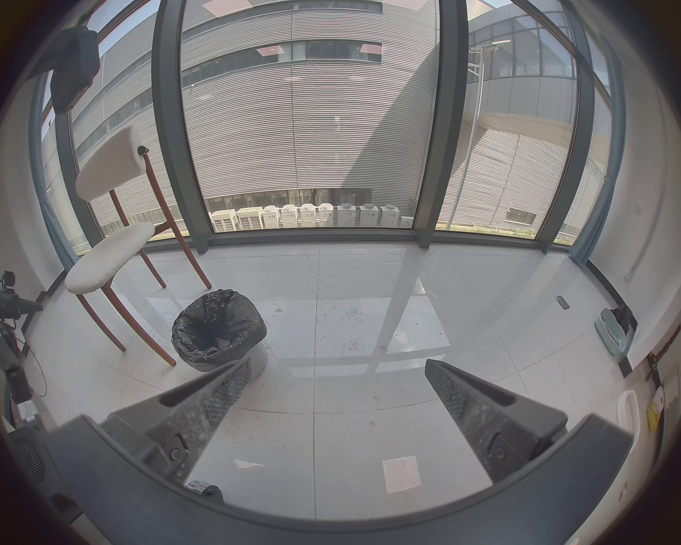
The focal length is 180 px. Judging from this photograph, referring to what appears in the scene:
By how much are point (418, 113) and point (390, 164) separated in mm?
336

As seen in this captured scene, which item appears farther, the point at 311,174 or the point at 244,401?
the point at 311,174

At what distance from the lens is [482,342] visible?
0.609 metres

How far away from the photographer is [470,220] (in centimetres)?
120.9

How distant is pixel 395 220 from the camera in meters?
1.183

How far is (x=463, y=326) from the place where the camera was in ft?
2.200

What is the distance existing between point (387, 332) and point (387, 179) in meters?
0.860

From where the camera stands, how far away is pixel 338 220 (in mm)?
1167

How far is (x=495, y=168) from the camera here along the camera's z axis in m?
0.940

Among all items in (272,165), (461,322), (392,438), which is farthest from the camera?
(272,165)

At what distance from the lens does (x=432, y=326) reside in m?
0.675

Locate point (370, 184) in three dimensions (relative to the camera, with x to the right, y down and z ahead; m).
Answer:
(0.180, -0.525, 1.019)

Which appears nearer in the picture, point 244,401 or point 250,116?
point 244,401

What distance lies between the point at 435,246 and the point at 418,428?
1.035 meters

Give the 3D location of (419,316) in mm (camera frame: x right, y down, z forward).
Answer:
(328, 182, 711)

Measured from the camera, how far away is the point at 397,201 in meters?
1.097

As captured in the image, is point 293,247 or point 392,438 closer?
point 392,438

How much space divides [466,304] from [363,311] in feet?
1.687

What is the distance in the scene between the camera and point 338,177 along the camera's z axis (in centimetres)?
98.8

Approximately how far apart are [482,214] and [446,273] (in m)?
0.759

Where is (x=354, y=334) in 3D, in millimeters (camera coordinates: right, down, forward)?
(51, 228, 655)

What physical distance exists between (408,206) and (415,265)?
1.410ft

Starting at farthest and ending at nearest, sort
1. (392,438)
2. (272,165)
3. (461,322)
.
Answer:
(272,165), (461,322), (392,438)
